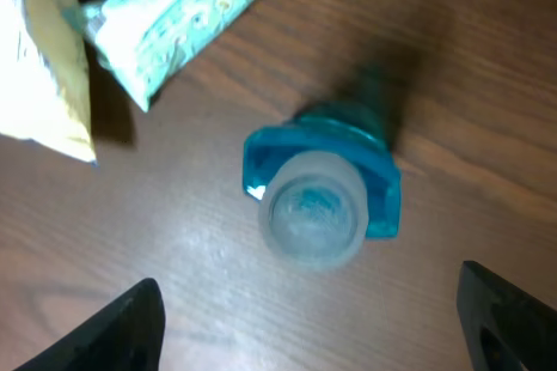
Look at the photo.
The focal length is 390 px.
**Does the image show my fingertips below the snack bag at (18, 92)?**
yes

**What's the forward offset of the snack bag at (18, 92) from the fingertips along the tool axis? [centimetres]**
16.7

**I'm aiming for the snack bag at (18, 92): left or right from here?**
left

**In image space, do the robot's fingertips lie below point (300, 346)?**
no

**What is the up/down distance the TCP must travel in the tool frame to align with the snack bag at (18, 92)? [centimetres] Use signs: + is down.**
-0.9

